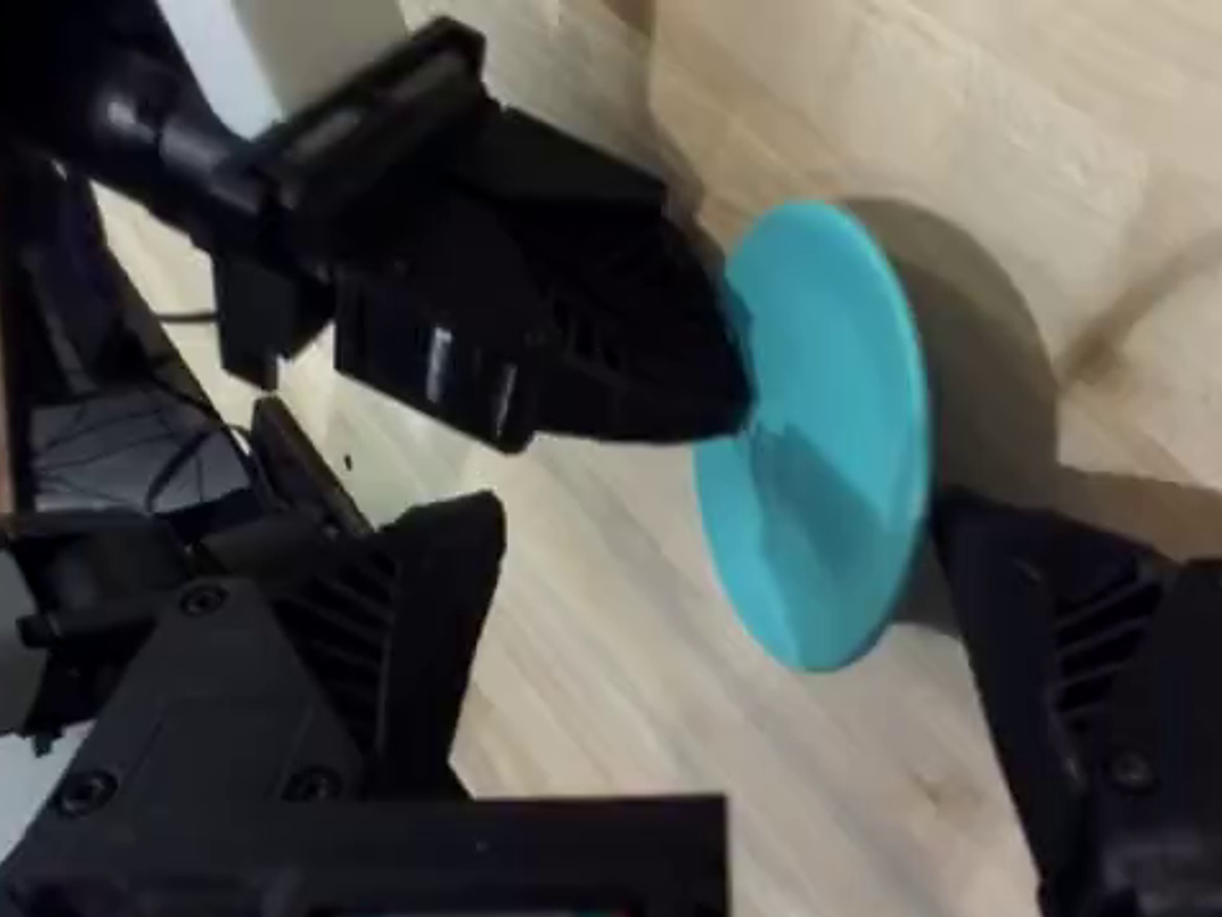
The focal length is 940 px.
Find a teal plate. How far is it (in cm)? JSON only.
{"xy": [813, 485], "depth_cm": 23.5}
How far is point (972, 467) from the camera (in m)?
0.231
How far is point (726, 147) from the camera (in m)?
0.261
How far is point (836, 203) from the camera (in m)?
0.241
